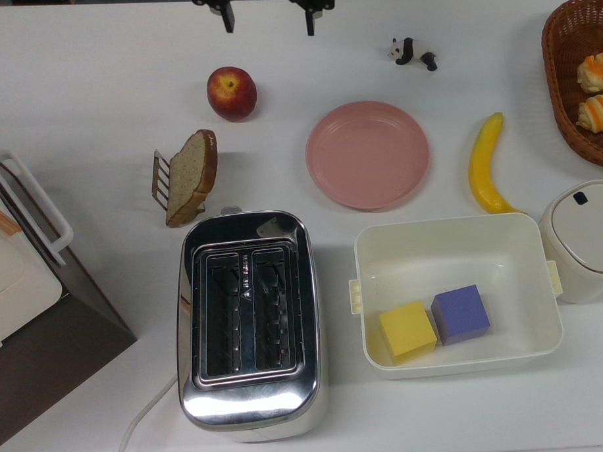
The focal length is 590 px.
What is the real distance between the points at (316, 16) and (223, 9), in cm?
10.1
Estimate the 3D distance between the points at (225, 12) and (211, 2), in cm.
1.7
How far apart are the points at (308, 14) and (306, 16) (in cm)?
0.5
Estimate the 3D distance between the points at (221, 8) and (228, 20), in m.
0.021
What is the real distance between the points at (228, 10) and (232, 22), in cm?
2.1
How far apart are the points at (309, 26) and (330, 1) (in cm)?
4.8
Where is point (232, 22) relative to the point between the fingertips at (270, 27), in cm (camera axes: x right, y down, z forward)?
-4.2, -0.4, -0.5
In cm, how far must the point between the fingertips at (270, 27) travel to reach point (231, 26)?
4.4
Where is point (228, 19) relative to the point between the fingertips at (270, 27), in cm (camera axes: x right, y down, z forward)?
-4.2, -0.1, -2.4
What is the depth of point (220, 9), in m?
0.639
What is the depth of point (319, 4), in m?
0.639
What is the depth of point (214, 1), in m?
0.629
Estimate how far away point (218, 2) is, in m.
0.630
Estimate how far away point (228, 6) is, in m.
0.656
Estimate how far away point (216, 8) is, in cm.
63.9
